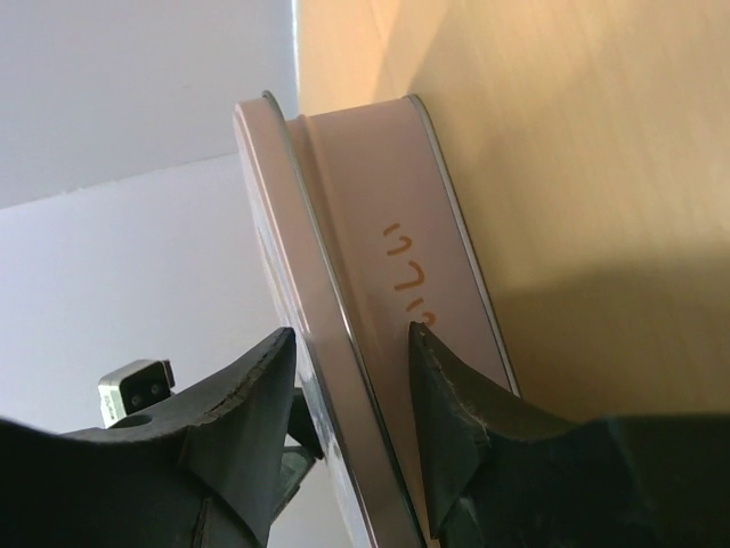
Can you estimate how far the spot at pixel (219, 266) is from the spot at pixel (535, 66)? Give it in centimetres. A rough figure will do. 67cm.
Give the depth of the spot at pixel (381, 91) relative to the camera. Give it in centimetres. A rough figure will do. 22cm.
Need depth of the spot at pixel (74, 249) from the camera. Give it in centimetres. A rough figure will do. 68cm.
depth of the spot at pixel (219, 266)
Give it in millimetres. 705mm.
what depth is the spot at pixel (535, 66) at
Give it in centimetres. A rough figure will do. 10cm.
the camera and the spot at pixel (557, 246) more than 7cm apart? Yes.
